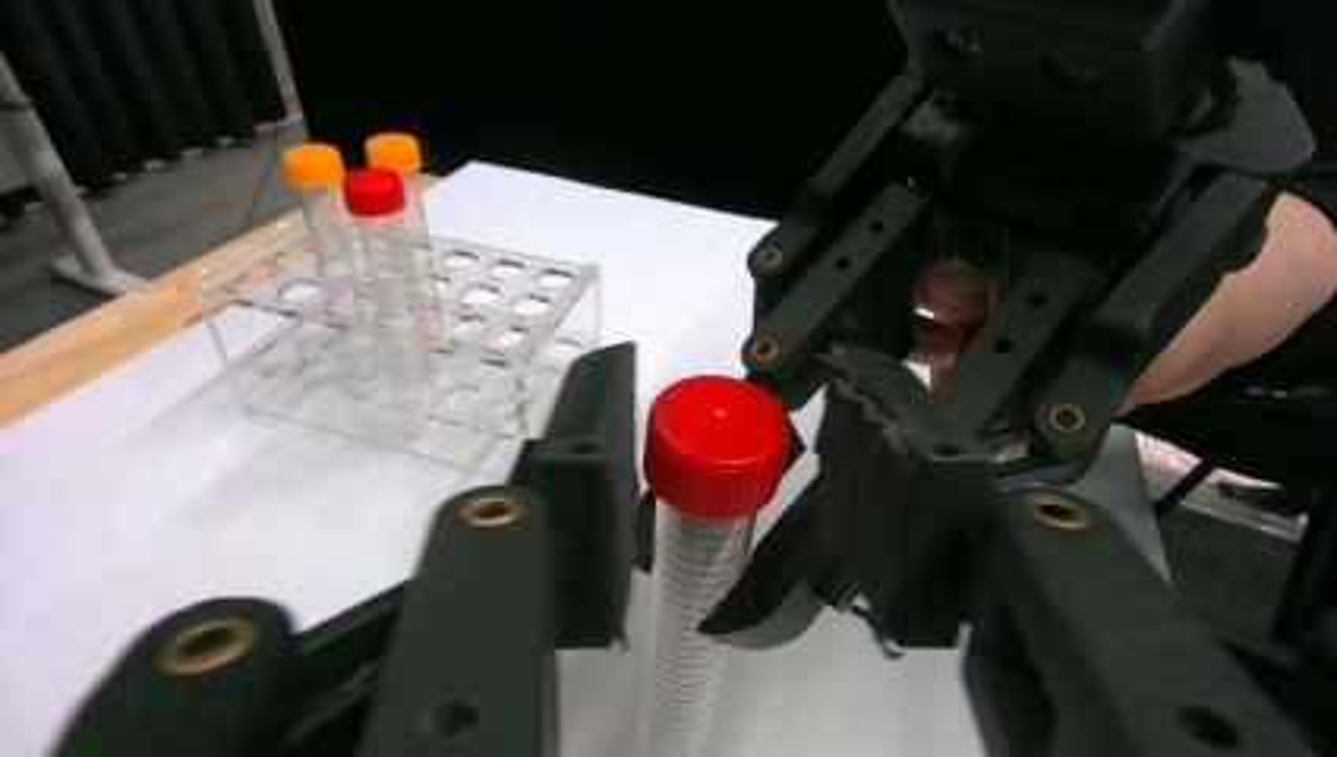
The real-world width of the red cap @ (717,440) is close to 2 centimeters.
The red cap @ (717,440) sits 10 centimeters from the camera.
